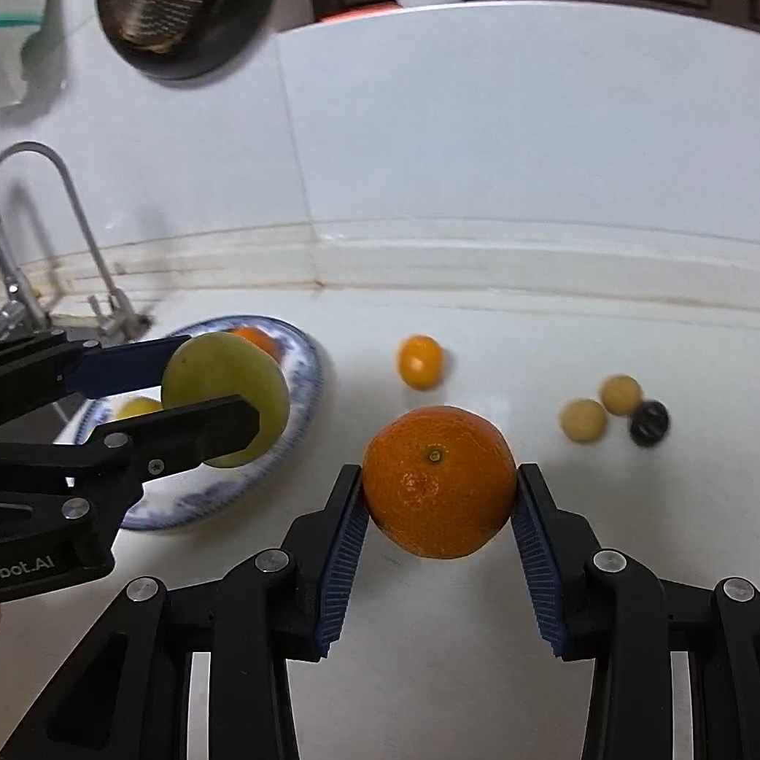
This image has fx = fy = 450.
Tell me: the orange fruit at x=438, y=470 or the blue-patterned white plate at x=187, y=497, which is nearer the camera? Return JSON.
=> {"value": "orange fruit"}
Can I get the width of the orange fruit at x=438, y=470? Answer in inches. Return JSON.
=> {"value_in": 1.5}
